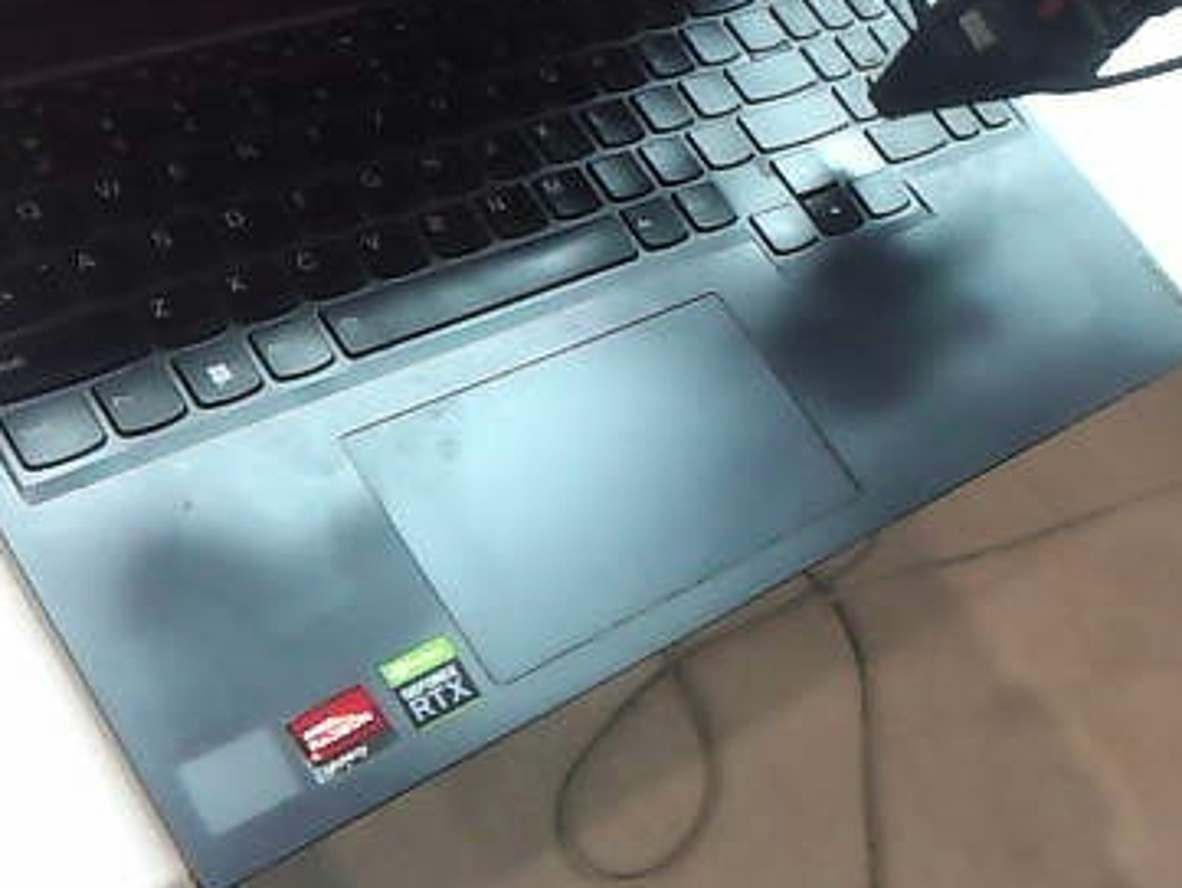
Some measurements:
> Teleop here, how wide is the touchpad @ (574, 489) so I can set the jaws, in metres?
~0.074 m
> what is distance of the laptop @ (312, 113) to the camera
In metres, please.
~0.415 m
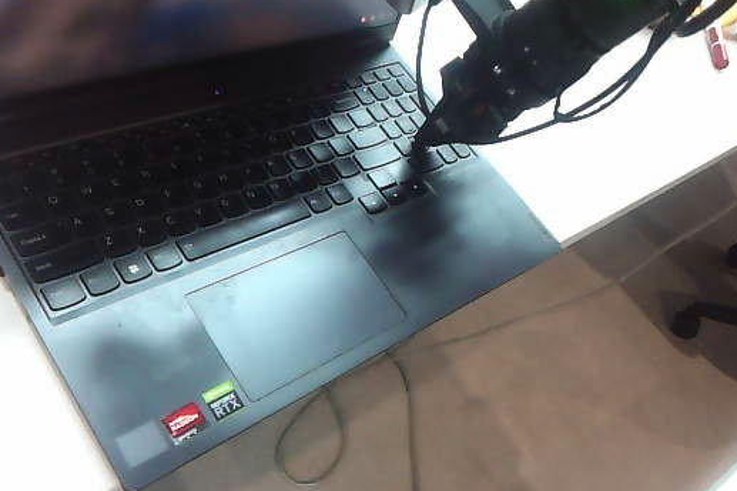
> what is distance of the laptop @ (171, 127) to the camera
In metres, please.
~0.437 m
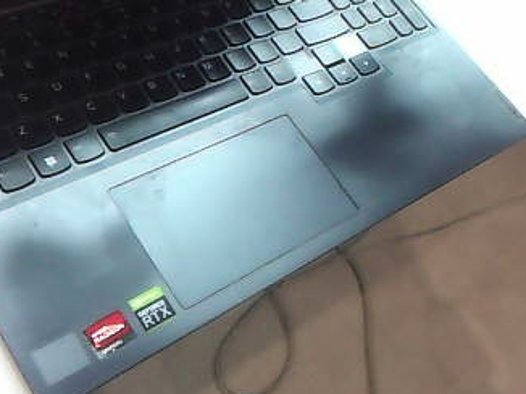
> what is distance of the laptop @ (147, 78) to the camera
In metres, please.
~0.425 m
